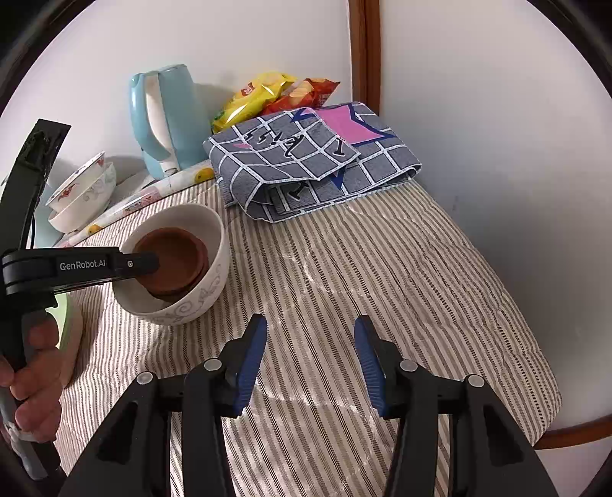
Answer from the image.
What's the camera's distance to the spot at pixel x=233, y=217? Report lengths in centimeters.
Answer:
~28.1 centimeters.
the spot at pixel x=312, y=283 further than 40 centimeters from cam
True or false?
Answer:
False.
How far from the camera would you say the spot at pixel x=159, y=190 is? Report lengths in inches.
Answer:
~12.2 inches.
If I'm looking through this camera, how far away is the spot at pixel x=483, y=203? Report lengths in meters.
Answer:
~0.307 meters.
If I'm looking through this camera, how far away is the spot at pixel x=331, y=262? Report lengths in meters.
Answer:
~0.231 meters.
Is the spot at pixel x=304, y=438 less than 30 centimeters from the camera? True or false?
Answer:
True.
